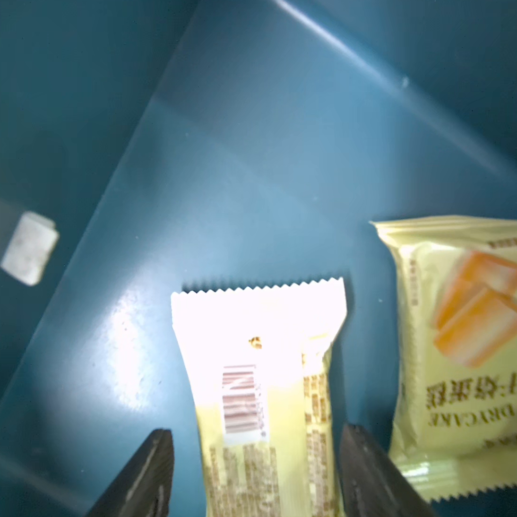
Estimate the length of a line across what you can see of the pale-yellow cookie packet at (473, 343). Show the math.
Physical span ≈ 8.5 cm
Edge pixels: (465, 217), (484, 490)
Span in pixels = √((484 - 465)² + (490 - 217)²) = 274 px
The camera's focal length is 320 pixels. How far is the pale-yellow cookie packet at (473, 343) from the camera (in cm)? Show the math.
Distance from the camera = focal length · physical span / span in pixels = 320 · 8.5 / 274 = 9.9 cm
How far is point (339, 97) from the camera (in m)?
0.11
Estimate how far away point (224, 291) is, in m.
0.11
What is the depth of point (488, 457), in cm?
10.8
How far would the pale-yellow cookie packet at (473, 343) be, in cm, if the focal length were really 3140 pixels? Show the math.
Distance from the camera = focal length · physical span / span in pixels = 3140 · 8.5 / 274 = 97.4 cm
